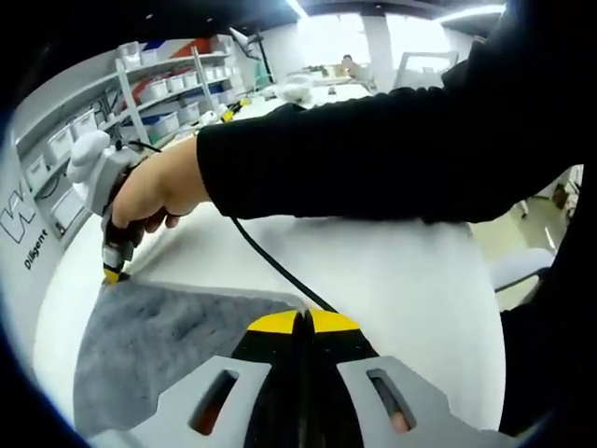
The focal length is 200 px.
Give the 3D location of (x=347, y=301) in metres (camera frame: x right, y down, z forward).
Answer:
(0.033, 0.056, 0.134)

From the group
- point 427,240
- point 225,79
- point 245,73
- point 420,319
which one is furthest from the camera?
point 245,73

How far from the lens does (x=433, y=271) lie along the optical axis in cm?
13.3

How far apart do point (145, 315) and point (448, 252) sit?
300 mm

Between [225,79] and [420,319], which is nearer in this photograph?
[420,319]

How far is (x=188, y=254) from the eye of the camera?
0.201 m

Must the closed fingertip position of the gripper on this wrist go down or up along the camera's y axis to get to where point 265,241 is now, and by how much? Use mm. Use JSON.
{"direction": "up", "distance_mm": 33}

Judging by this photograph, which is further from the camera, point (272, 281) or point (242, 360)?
point (272, 281)

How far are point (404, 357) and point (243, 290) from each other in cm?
13.4

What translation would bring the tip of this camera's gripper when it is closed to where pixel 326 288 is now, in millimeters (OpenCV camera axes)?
(21, -1, 21)

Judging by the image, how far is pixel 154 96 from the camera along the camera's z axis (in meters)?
1.593

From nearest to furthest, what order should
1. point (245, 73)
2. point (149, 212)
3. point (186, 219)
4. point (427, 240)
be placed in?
1. point (149, 212)
2. point (427, 240)
3. point (186, 219)
4. point (245, 73)

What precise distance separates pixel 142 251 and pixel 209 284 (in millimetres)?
164

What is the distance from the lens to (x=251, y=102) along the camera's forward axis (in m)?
1.020

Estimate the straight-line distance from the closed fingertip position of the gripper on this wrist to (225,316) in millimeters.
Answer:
64

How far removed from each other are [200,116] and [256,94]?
220.3 cm

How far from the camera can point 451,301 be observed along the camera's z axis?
0.110 metres

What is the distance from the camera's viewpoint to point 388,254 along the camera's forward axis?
15.5 centimetres

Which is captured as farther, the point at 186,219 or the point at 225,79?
the point at 225,79

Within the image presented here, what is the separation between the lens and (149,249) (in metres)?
0.224

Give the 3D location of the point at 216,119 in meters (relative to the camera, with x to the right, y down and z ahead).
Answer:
(-0.380, -0.461, 0.739)

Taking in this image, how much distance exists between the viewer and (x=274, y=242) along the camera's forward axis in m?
0.191

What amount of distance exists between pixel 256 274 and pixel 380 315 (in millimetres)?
106

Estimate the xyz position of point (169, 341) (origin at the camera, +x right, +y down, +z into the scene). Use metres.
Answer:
(-0.116, 0.103, 0.121)

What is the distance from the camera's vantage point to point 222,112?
2.660 feet

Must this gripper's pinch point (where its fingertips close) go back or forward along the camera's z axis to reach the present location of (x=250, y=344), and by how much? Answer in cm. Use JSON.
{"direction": "back", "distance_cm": 5.2}

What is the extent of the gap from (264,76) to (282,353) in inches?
76.82
